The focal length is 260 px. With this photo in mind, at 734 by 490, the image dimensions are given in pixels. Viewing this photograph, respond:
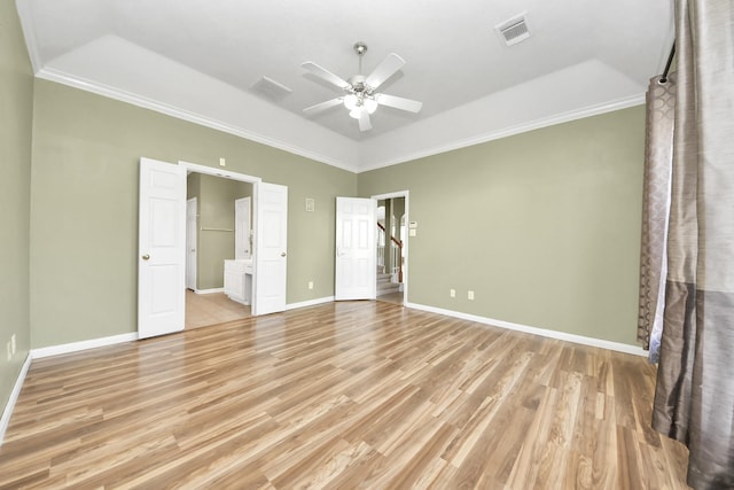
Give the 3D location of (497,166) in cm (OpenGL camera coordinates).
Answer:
(199, 119, -398)

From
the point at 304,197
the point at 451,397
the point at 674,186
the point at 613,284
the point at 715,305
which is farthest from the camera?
the point at 304,197

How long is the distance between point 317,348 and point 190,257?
5.27m

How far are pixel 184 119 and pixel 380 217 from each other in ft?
29.9

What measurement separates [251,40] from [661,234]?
14.5 feet

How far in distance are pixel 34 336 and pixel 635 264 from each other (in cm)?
644

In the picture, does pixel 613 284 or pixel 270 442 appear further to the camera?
pixel 613 284

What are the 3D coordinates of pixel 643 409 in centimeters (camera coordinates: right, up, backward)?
(207, -123, -195)

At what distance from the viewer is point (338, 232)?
18.0ft

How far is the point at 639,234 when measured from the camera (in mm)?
2959

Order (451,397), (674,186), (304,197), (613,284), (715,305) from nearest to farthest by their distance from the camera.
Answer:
1. (715,305)
2. (674,186)
3. (451,397)
4. (613,284)
5. (304,197)

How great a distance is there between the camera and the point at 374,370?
8.17ft

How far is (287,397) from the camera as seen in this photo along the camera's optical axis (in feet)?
6.66

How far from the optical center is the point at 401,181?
5.16m

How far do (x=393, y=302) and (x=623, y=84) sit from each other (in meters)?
4.54

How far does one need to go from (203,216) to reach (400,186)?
191 inches

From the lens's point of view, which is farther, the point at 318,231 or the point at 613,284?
the point at 318,231

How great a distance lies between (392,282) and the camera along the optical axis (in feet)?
22.1

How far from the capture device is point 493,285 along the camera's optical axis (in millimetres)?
3986

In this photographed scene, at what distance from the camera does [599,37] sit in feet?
8.27

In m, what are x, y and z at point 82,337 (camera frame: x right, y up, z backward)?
(-3.13, -1.02, -2.87)

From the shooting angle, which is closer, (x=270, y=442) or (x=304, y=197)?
(x=270, y=442)

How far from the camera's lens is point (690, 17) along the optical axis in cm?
117
